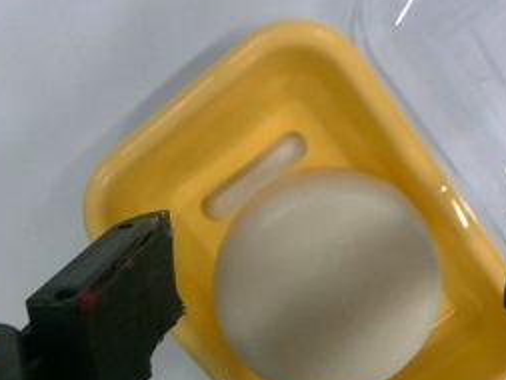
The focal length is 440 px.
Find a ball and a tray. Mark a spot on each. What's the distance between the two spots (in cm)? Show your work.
Ball: pixel (327, 281), depth ≈ 12.4 cm
Tray: pixel (179, 185), depth ≈ 14.6 cm
Offset in the image plane ≈ 5.7 cm
Depth offset = 14.6 - 12.4 = 2.2 cm
Total distance = √(offset in the image plane² + depth offset²) = √(5.7² + 2.2²) = 6.1 cm
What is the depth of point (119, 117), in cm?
15.2
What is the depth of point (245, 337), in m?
0.129
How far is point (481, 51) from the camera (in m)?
0.147
